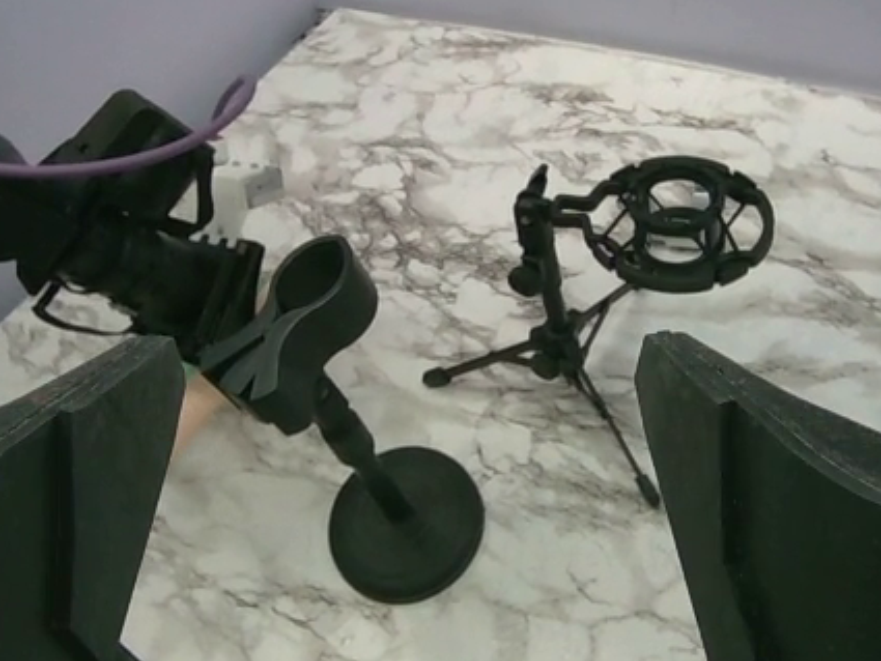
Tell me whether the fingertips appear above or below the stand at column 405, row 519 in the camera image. In the camera image, the fingertips are above the stand at column 405, row 519.
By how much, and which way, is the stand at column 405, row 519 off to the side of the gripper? The left/right gap between the gripper fingers and the stand at column 405, row 519 measures 0.017 metres to the left.
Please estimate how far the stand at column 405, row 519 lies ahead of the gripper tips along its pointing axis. The fingertips would draw level with the stand at column 405, row 519 after a forward move of 0.134 metres.
